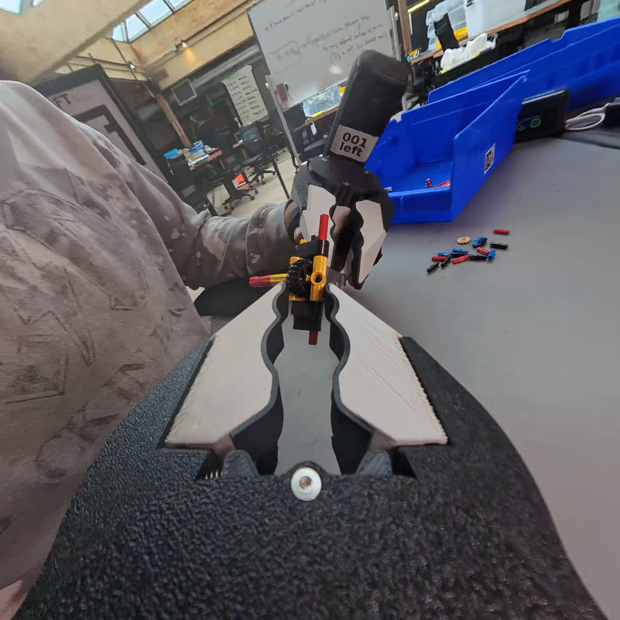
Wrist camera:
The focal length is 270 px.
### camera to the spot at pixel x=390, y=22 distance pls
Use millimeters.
approximately 1839 millimeters

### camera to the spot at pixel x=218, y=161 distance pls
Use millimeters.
approximately 4228 millimeters

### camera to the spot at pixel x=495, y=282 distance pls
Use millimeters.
approximately 250 millimeters

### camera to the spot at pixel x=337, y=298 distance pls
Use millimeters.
approximately 120 millimeters

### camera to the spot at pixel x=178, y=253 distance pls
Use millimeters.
approximately 411 millimeters

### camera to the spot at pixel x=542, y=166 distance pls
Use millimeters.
approximately 383 millimeters

